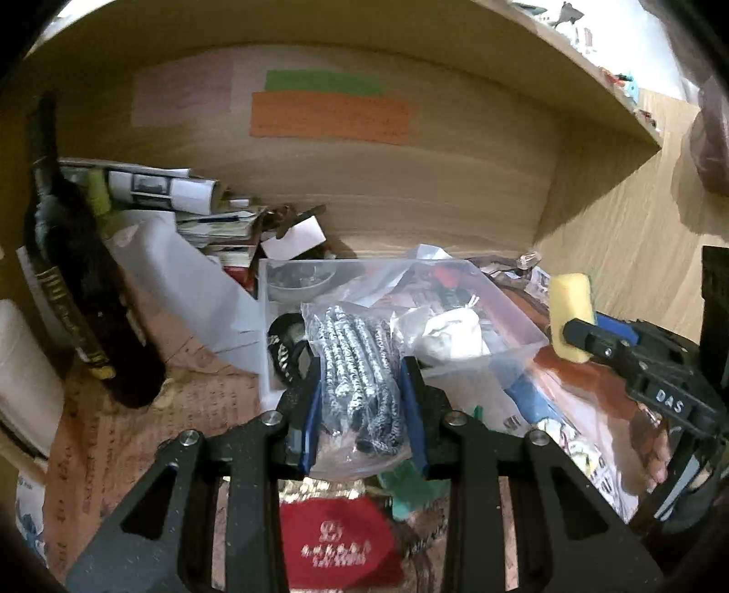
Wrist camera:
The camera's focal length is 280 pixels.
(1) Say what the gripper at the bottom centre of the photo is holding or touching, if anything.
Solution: It is holding a clear plastic packet with black-and-white patterned contents between its blue-lined jaws.
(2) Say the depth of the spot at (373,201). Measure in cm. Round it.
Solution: 39 cm.
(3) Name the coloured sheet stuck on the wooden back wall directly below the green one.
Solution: An orange sheet is directly below the green one.
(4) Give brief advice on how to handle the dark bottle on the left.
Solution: Grip firmly around the body and keep it upright.
